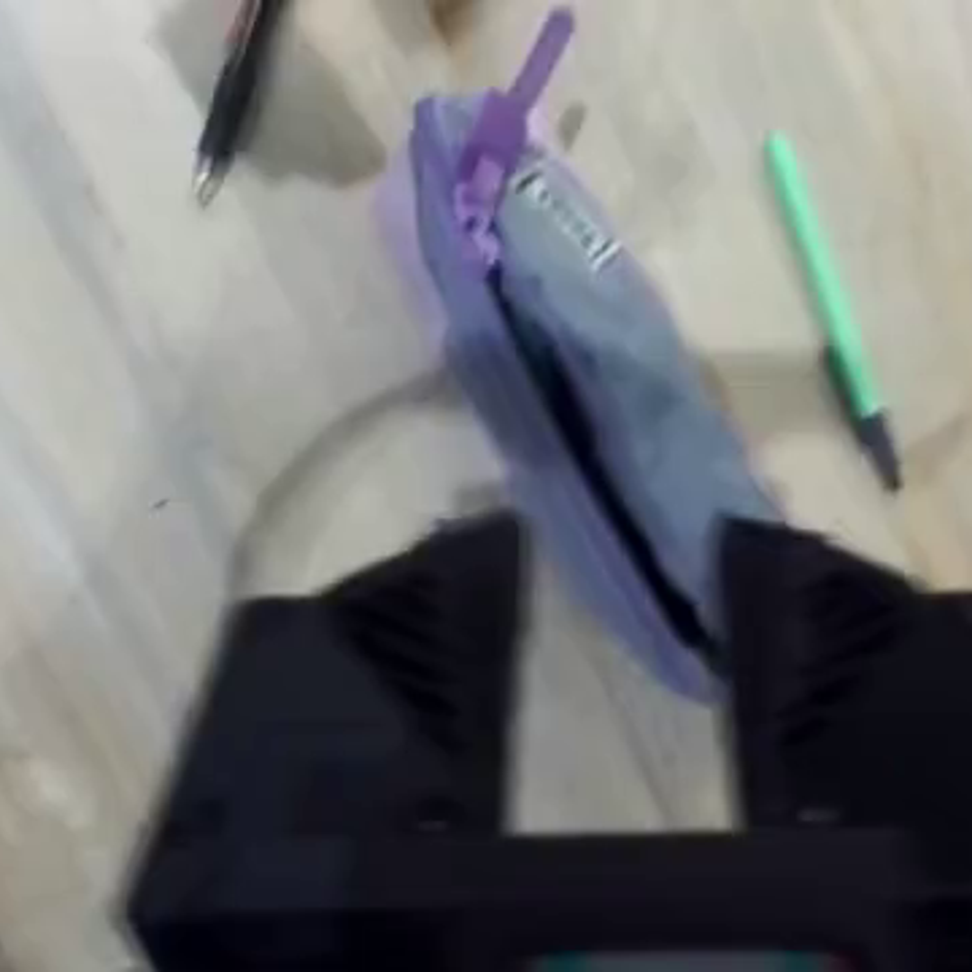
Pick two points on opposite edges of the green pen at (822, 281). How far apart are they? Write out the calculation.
Actual span ≈ 14.5 cm
Endpoints: (776, 132), (887, 488)
Span in the image = √((887 − 776)² + (488 − 132)²) = 373 px
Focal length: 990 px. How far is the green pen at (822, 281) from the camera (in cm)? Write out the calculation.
Distance from the camera = focal length × actual span / span in the image = 990 × 14.5 / 373 = 38.5 cm
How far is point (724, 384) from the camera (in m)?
0.390
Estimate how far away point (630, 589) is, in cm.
30.9
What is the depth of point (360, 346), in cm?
37.6
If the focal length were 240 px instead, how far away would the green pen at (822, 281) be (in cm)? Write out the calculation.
Distance from the camera = focal length × actual span / span in the image = 240 × 14.5 / 373 = 9.3 cm
